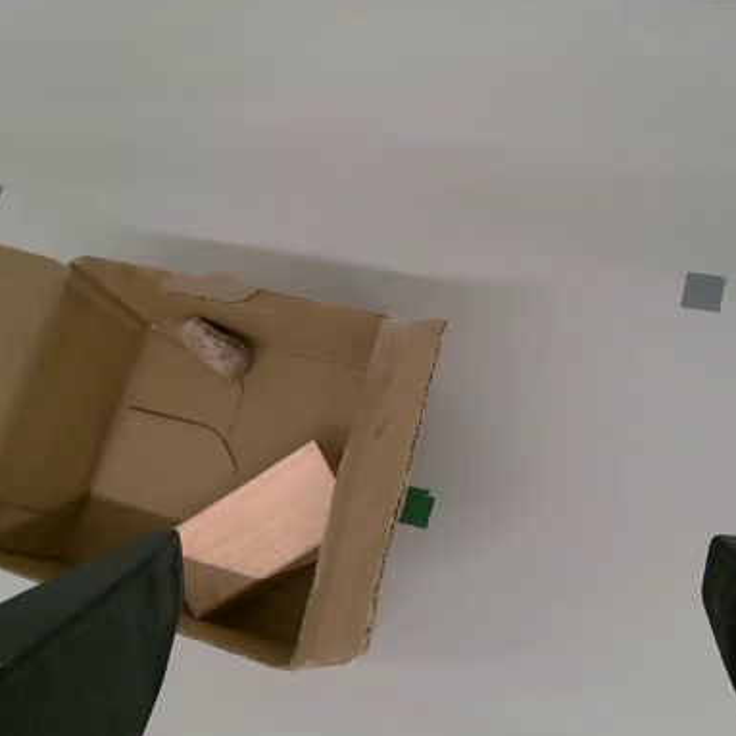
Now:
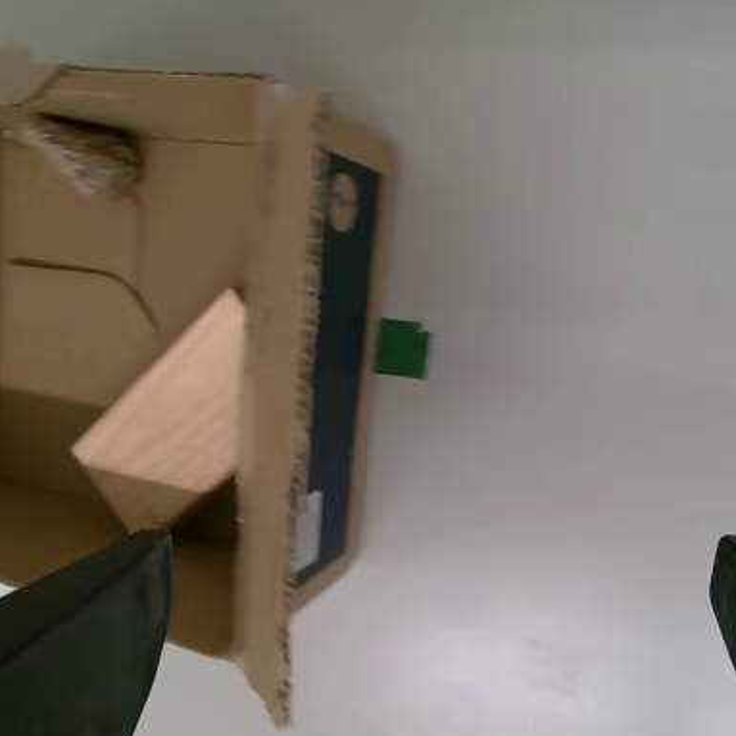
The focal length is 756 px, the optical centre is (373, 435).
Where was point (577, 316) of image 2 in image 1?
[532, 498]
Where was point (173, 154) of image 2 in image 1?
[275, 359]
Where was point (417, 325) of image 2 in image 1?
[428, 492]
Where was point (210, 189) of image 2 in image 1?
[296, 384]
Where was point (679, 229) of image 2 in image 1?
[598, 453]
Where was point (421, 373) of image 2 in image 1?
[426, 525]
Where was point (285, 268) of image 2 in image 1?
[404, 401]
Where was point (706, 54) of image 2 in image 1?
[618, 358]
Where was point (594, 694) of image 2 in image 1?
out of view
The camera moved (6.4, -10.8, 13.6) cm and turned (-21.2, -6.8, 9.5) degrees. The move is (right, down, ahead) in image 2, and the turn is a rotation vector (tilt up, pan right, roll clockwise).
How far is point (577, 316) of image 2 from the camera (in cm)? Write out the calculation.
Match in image 1: (532, 498)
Lens distortion: small
Corrected for the turn = (532, 498) rotated by (21.2, 6.8, -9.5) degrees = (623, 172)
Shift in y = 172 - 316 = -144 px
Pixels from centre = 172 - 435 = -263 px
Depth = (focal length * move down - pixels from centre * move ahead) / shift = (756 * (-10.8) - (-263) * 13.6) / (-144) = (-8164.8 - (-3576.8)) / (-144) = -4588 / (-144) = 31.9 cm
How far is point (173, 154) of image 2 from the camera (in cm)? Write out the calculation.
Match in image 1: (275, 359)
Lens distortion: small
Corrected for the turn = (275, 359) rotated by (21.2, 6.8, -9.5) degrees = (323, 67)
Shift in x = 323 - 173 = 150 px
Pixels from centre = 323 - 373 = -50 px
Depth = (focal length * move right - pixels from centre * move ahead) / shift = (756 * 6.4 - (-50) * 13.6) / 150 = (4838.4 - (-680)) / 150 = 5518.4 / 150 = 36.8 cm
